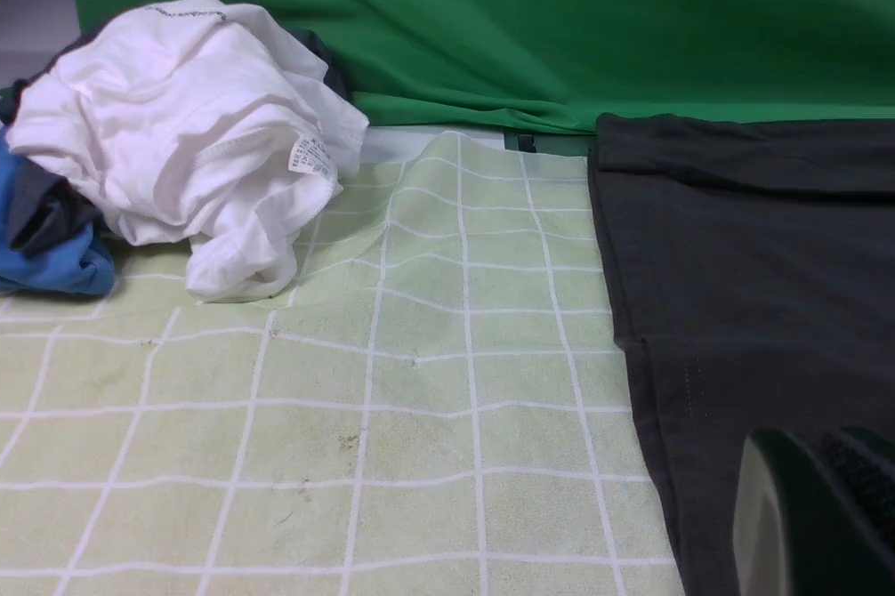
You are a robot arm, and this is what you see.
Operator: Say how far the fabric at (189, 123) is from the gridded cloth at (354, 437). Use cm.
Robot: 19.8 centimetres
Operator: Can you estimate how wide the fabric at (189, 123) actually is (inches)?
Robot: 6.5 inches
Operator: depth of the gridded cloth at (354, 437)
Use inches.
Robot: 13.1 inches
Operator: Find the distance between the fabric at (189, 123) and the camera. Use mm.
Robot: 419 millimetres
